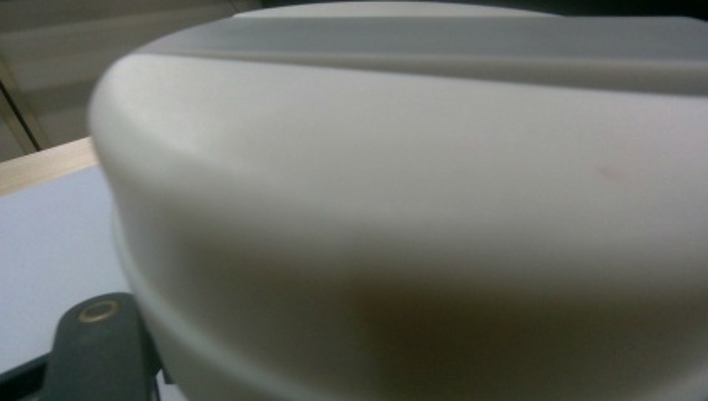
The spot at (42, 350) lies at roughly 0.13 meters from the camera.
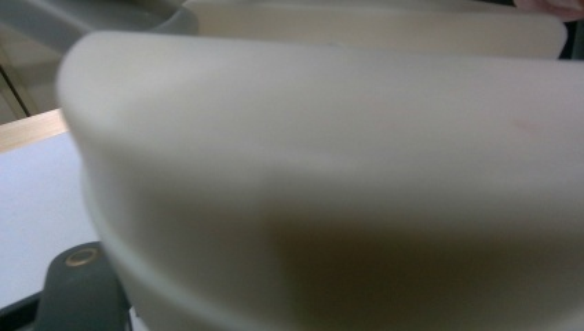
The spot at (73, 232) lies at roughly 0.16 meters from the camera.
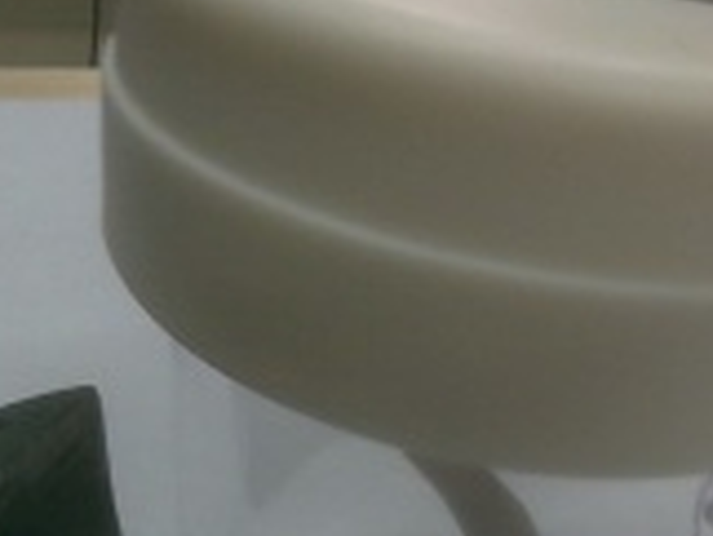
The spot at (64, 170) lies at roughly 0.31 meters from the camera.
